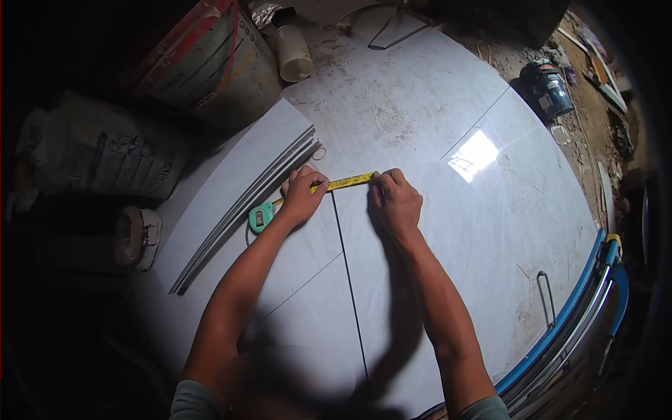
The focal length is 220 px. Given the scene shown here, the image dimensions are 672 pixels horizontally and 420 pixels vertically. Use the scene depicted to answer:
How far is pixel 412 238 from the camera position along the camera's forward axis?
0.375 metres

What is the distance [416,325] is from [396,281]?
12.1cm

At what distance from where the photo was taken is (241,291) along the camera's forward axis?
30.6 centimetres

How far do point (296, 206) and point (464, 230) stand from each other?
35.3 cm

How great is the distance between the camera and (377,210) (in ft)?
1.357

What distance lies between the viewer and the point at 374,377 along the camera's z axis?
0.443 m

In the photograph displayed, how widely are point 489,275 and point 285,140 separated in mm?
522

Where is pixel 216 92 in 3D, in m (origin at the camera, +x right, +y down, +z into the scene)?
(-0.232, -0.271, 0.328)

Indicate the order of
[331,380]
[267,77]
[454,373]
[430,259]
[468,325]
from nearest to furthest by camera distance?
[454,373]
[468,325]
[430,259]
[267,77]
[331,380]

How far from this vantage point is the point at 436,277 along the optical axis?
32.3 cm

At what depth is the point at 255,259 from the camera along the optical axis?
34.3cm

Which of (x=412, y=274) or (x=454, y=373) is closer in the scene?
(x=454, y=373)

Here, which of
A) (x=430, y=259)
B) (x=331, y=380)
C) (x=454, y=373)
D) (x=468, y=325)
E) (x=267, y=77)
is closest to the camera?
(x=454, y=373)

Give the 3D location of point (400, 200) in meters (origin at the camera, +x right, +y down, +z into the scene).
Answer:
(0.122, -0.045, 0.363)

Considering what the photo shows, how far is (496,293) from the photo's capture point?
0.376 meters

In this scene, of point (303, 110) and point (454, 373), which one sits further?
point (303, 110)

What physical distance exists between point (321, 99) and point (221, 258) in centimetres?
51.2

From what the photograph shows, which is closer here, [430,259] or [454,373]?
[454,373]

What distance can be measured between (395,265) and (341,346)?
0.791ft

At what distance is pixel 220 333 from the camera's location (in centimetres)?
26.5

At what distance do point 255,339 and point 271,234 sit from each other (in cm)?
35.0

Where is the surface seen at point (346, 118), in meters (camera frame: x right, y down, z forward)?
(0.037, -0.254, 0.464)

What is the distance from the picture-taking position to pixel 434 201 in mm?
414
